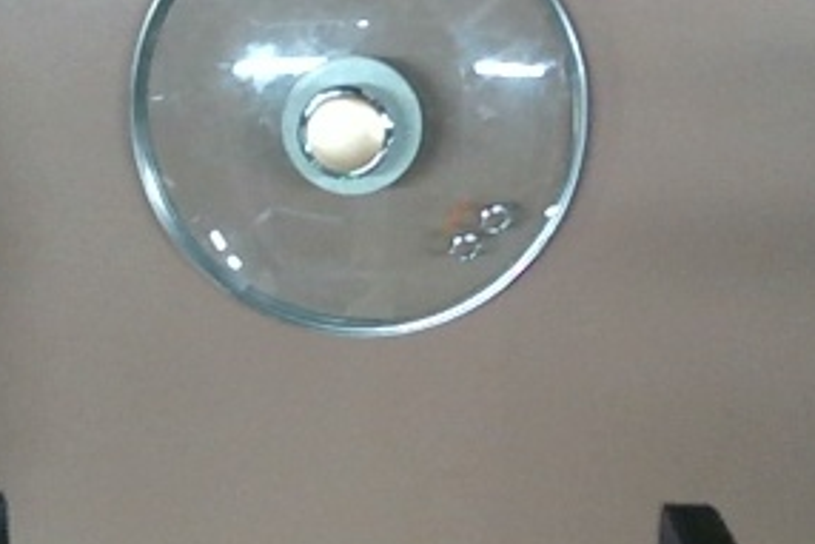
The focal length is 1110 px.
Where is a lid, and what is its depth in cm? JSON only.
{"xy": [360, 75], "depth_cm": 54.3}
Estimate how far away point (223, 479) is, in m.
0.63
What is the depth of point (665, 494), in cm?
61.0
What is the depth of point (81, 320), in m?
0.62
